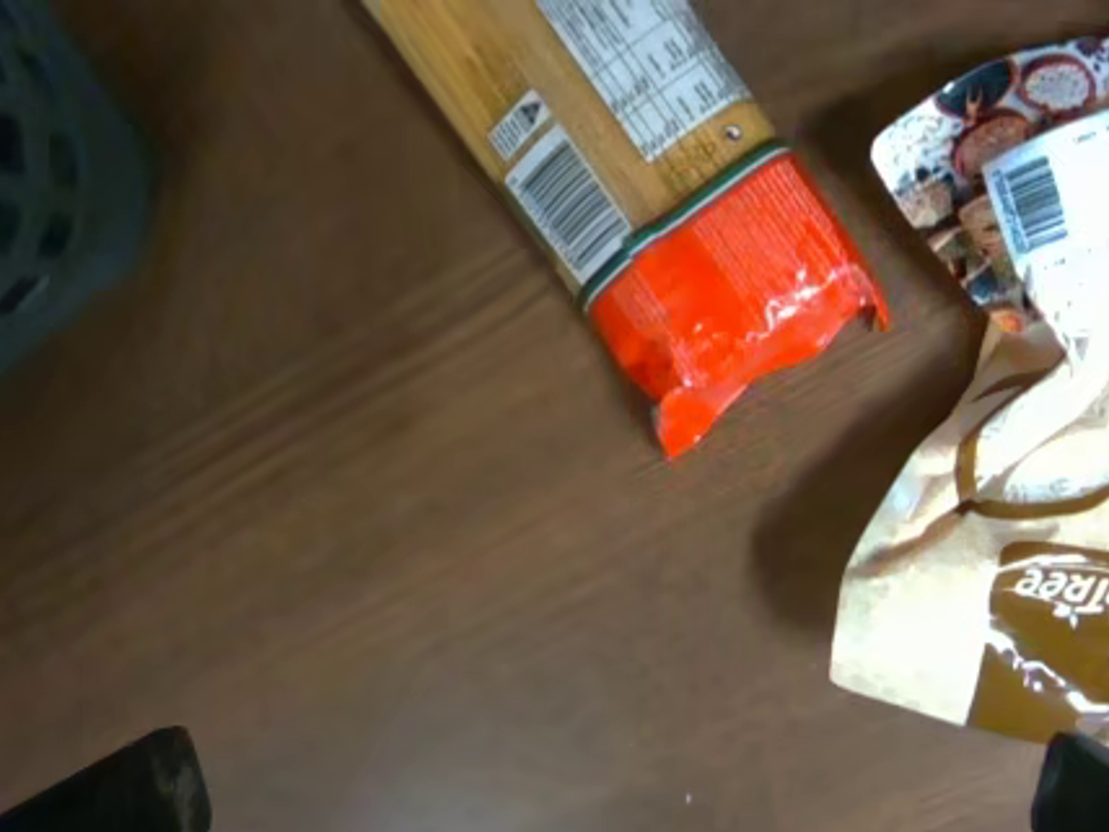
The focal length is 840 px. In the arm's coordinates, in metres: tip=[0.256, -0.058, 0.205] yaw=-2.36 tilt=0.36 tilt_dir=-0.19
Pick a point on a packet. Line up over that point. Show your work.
Packet: at (597, 104)
Going straight down, the gripper lands at: (751, 485)
Offset right in the image ≈ -0.049 m
Offset up in the image ≈ 0.124 m
Image right, in the arm's axes = (cos(yaw), sin(yaw)) = (cos(-2.36), sin(-2.36)) = (-0.710, -0.704)
Image up, in the arm's axes = (-sin(yaw), cos(yaw)) = (0.704, -0.710)
Move = offset right × image right + offset up × image up = -0.049 × (-0.710, -0.704) + 0.124 × (0.704, -0.710) = (0.122, -0.054) m
Target = tip + move = (0.256, -0.058) + (0.122, -0.054) = (0.378, -0.112) m
Distance to move = √(0.122² + (-0.054)²) = 0.133 m
Already lined up (within 0.02 m)? 0.133 ≥ 0.02, so no
